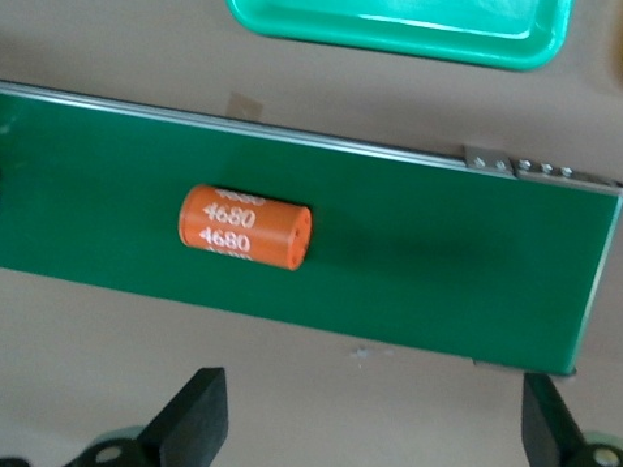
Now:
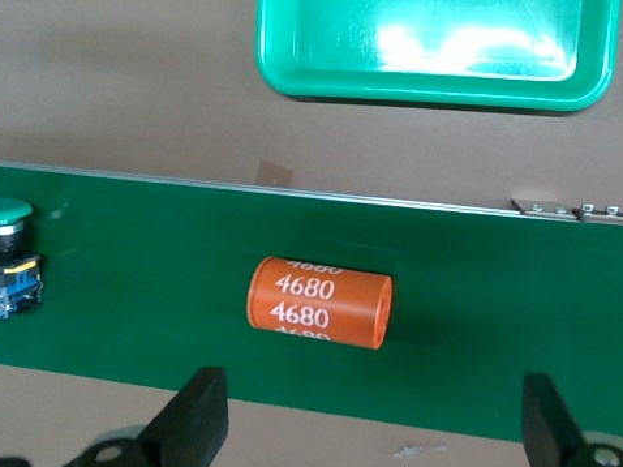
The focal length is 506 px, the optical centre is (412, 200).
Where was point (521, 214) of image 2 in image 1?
[462, 166]
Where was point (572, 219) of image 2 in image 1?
[508, 175]
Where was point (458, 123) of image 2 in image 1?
[418, 70]
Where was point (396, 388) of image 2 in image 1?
[348, 306]
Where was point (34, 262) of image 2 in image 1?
out of view
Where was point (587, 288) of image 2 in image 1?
[515, 235]
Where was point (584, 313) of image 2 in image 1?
[511, 256]
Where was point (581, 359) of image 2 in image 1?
[505, 292]
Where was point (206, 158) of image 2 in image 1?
[179, 86]
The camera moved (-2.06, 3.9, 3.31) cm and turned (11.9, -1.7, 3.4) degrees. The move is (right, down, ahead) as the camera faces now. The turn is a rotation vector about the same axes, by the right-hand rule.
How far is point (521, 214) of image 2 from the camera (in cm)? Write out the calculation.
In image 1: (462, 166)
Lens distortion: small
With the camera's turn undone = (462, 166) rotated by (-11.9, 1.7, -3.4) degrees = (479, 268)
Shift in y = 268 - 214 = 54 px
Pixels from centre = 268 - 200 = 68 px
Depth = (focal length * move down - pixels from centre * move ahead) / shift = (506 * 3.9 - 68 * 3.31) / 54 = (1973.4 - 225.08) / 54 = 1748.32 / 54 = 32.4 cm
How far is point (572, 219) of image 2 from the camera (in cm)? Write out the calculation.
In image 1: (508, 175)
Lens distortion: small
With the camera's turn undone = (508, 175) rotated by (-11.9, 1.7, -3.4) degrees = (526, 275)
Shift in y = 275 - 219 = 56 px
Pixels from centre = 275 - 200 = 75 px
Depth = (focal length * move down - pixels from centre * move ahead) / shift = (506 * 3.9 - 75 * 3.31) / 56 = (1973.4 - 248.25) / 56 = 1725.15 / 56 = 30.8 cm
